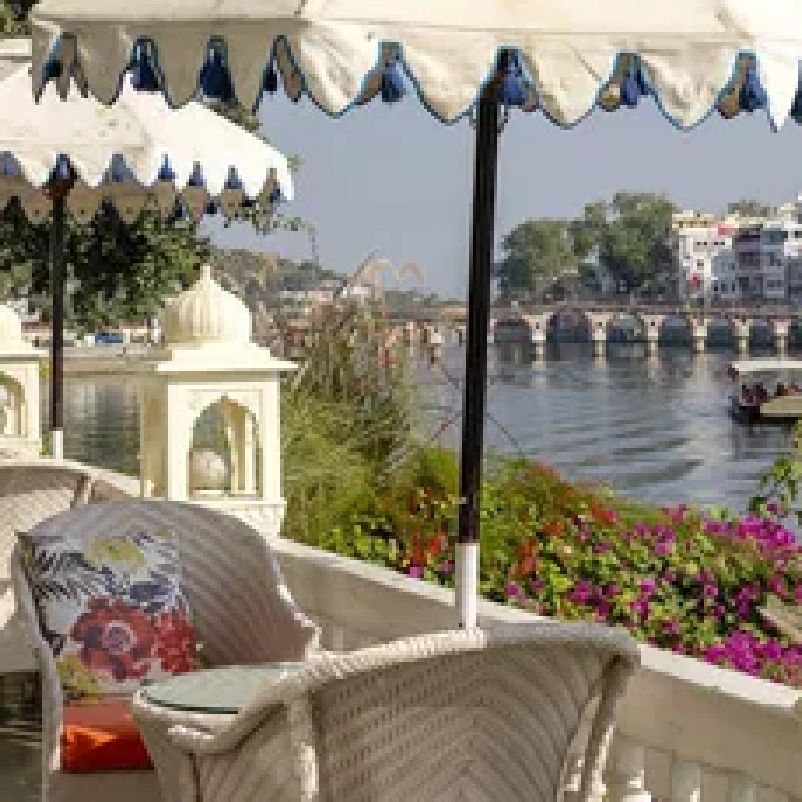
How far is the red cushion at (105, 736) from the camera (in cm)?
431.2
